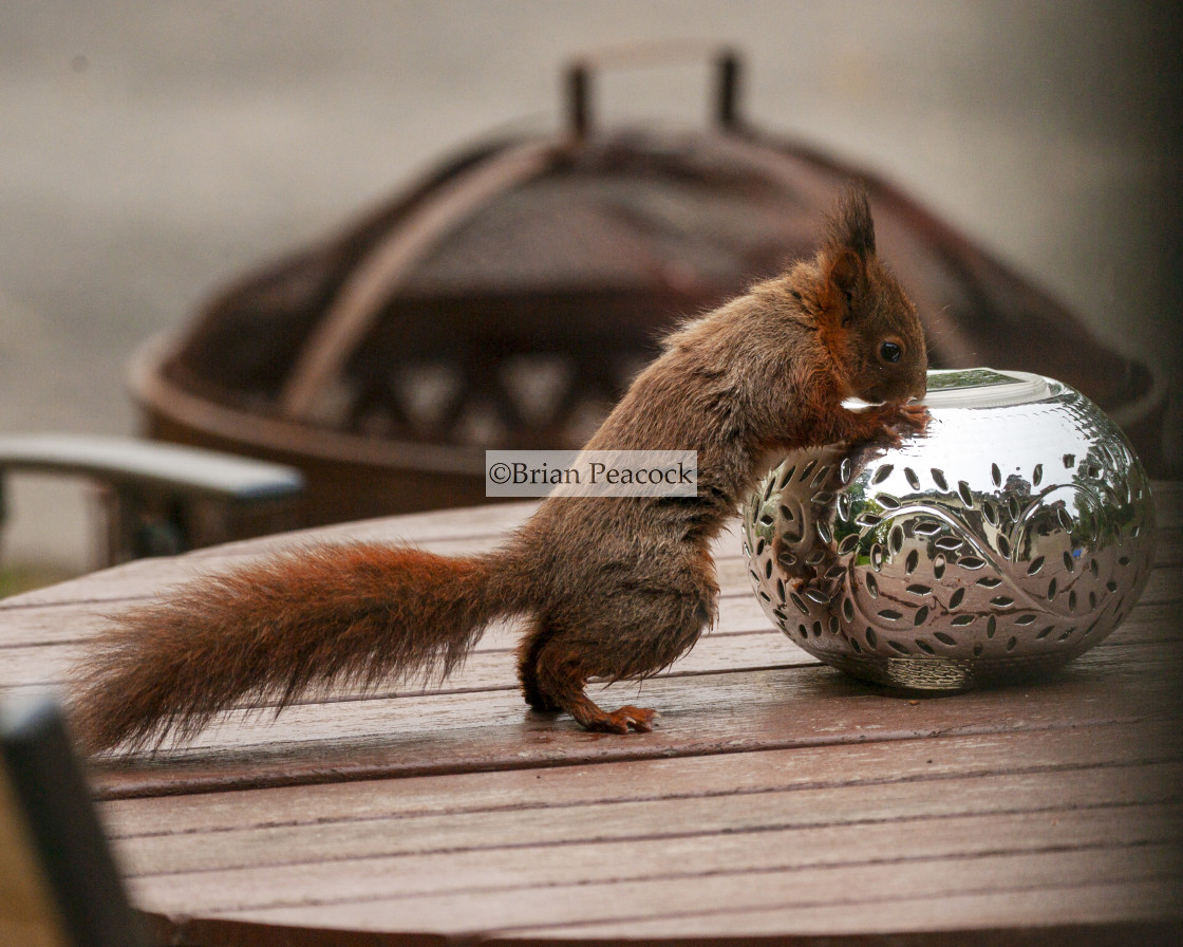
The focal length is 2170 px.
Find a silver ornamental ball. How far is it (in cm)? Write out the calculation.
Pixel: (956, 539)
Edges: (757, 585), (1147, 493)
Span in the image = √((1147 - 757)² + (585 - 493)²) = 401 px
Physical span ≈ 15.9 cm
Distance from the camera = focal length × physical span / span in the image = 2170 × 15.9 / 401 = 86.0 cm
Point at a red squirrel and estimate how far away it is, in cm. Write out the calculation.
Pixel: (563, 550)
Edges: (96, 750), (924, 342)
Span in the image = √((924 - 96)² + (750 - 342)²) = 923 px
Physical span ≈ 36.7 cm
Distance from the camera = focal length × physical span / span in the image = 2170 × 36.7 / 923 = 86.3 cm
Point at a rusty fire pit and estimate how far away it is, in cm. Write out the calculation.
Pixel: (559, 308)
Edges: (133, 372), (1141, 365)
Span in the image = √((1141 - 133)² + (372 - 365)²) = 1008 px
Physical span ≈ 81.4 cm
Distance from the camera = focal length × physical span / span in the image = 2170 × 81.4 / 1008 = 175.2 cm
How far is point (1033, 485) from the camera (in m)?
0.847
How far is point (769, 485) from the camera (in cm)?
90.2
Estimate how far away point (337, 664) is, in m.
0.839
